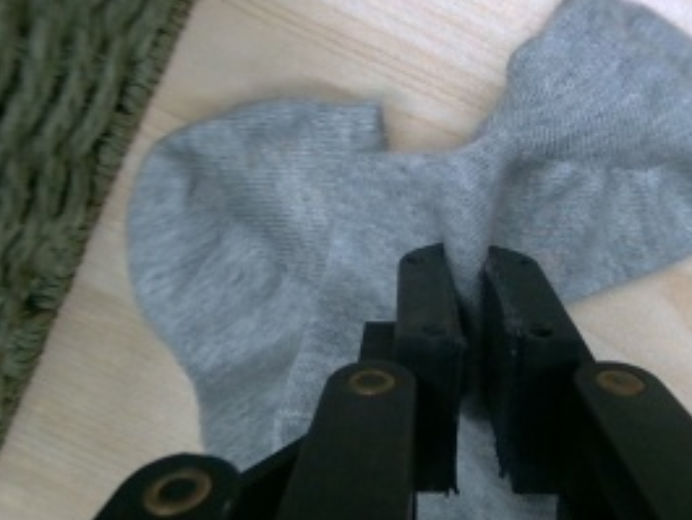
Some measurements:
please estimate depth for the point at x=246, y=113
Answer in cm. About 12.7cm.
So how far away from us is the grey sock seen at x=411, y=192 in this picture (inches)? It's 3.9in away.
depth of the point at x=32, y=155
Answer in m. 0.115m or so.
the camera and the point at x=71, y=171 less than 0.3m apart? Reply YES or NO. YES
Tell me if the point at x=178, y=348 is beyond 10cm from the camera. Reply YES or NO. YES
